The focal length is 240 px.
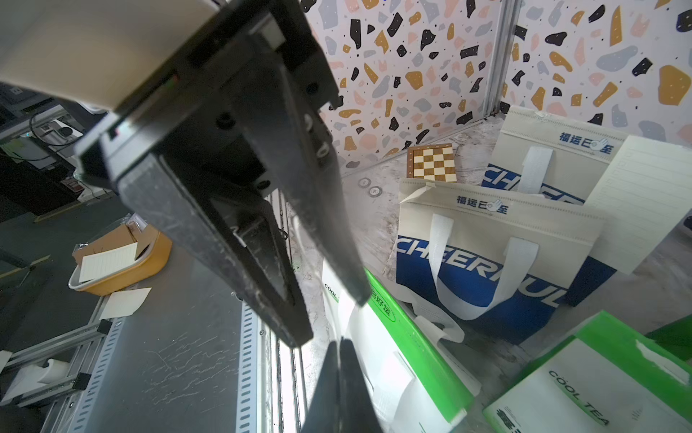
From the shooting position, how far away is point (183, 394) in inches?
18.75

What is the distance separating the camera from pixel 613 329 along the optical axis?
167mm

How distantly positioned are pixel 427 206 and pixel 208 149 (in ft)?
0.875

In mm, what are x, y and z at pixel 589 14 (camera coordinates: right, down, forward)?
(488, -365, 474)

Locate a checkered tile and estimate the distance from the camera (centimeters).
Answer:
(432, 162), 65.2 centimeters

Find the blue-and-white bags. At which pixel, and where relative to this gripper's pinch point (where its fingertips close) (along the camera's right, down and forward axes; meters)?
(498, 263), offset (0.190, 0.004, 0.199)

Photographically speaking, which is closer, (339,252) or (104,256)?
(339,252)

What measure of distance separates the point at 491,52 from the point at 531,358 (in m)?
0.724

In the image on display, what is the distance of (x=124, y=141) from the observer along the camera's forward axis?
0.082 m

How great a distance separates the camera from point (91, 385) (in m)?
0.538

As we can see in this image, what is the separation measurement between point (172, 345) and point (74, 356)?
28.7cm

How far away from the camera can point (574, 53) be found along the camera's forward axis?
20.62 inches

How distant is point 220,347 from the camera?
0.516 meters

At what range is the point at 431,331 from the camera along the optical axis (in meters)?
0.219

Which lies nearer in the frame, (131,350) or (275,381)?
(275,381)

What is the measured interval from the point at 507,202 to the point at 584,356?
0.135 m

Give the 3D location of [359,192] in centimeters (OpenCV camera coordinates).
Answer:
(5.4, -5.9, 69.7)

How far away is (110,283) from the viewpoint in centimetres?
66.6

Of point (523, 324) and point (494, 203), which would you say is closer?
point (494, 203)
